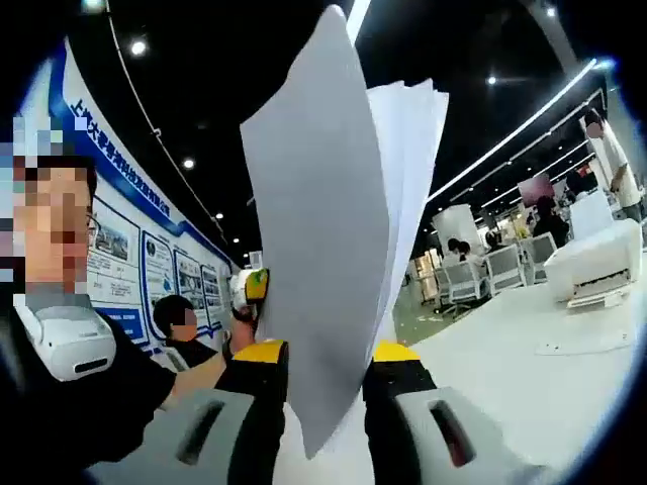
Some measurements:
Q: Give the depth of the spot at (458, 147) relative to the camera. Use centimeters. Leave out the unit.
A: 302.5
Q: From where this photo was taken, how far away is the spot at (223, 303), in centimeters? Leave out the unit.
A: 412.8
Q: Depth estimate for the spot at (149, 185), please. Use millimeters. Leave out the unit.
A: 1713
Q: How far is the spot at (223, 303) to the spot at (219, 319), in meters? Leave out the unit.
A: 0.581
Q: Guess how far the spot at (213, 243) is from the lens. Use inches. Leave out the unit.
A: 167.5
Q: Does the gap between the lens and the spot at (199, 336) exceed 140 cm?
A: yes
